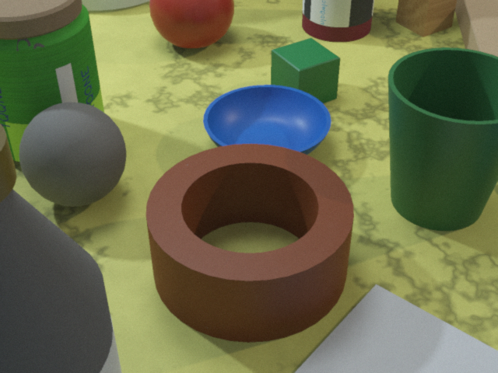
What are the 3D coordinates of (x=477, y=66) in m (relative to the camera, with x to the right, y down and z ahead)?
(0.142, -0.075, 0.443)

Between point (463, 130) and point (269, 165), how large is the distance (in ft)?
0.37

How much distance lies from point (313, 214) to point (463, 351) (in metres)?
0.11

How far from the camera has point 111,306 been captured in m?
0.40

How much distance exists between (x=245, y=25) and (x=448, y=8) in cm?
18.5

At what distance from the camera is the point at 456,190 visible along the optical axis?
1.373 ft

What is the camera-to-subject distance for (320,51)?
21.53 inches

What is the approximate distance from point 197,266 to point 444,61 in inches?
8.30

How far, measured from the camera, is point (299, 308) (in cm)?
37.2

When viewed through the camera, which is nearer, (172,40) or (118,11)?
(172,40)

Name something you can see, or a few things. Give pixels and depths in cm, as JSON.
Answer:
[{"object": "block", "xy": [306, 69], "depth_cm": 52.9}]

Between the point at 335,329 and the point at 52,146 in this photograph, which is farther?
the point at 52,146

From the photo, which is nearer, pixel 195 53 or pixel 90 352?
pixel 90 352

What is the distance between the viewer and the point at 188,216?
0.41m

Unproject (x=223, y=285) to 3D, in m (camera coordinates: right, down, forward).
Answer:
(-0.013, 0.049, 0.354)

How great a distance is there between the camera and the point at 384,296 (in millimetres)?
398

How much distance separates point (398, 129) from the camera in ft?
1.36

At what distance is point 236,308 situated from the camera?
14.30 inches
